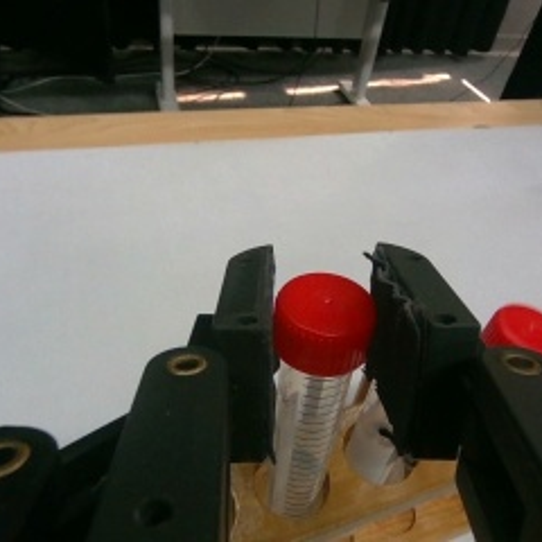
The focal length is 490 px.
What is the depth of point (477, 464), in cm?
7.2
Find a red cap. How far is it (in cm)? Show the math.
Pixel: (326, 315)
Opposite edges: (309, 374), (334, 275)
Apparent size = sqrt((334 - 309)^2 + (374 - 275)^2) = 102 px
True size: about 2.1 cm
Distance = focal length * true size / apparent size = 490 * 2.1 / 102 = 10.1 cm
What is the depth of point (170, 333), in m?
0.286
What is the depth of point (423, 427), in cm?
8.1
